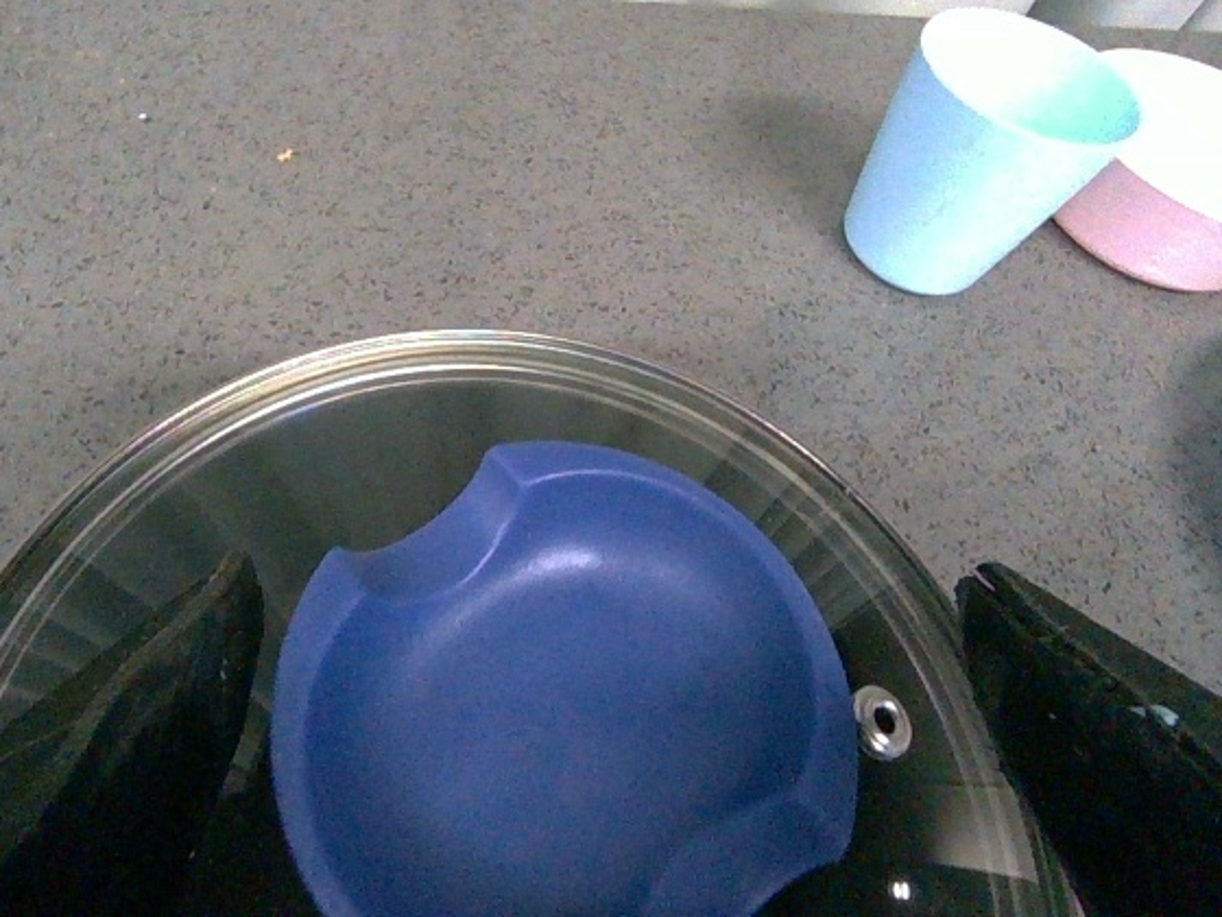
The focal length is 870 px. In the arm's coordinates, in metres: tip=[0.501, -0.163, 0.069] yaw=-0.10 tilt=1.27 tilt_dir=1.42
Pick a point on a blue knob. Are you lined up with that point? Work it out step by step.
Blue knob: pixel (555, 686)
Where the gripper would land if it went straight down: (598, 589)
Gap right in the picture ≈ -0.005 m
Gap up in the picture ≈ -0.013 m
Picture right, in the arm's axes = (cos(yaw), sin(yaw)) = (cos(-0.10), sin(-0.10)) = (0.995, -0.100)
Picture up, in the arm's axes = (-sin(yaw), cos(yaw)) = (0.100, 0.995)
Move = gap right × picture right + gap up × picture up = -0.005 × (0.995, -0.100) + (-0.013) × (0.100, 0.995) = (-0.006, -0.012) m
Goal = tip + move = (0.501, -0.163) + (-0.006, -0.012) = (0.495, -0.175) m
Length of the move = √((-0.006)² + (-0.012)²) = 0.013 m
Lined up (within 0.02 m)? 0.013 < 0.02, so yes
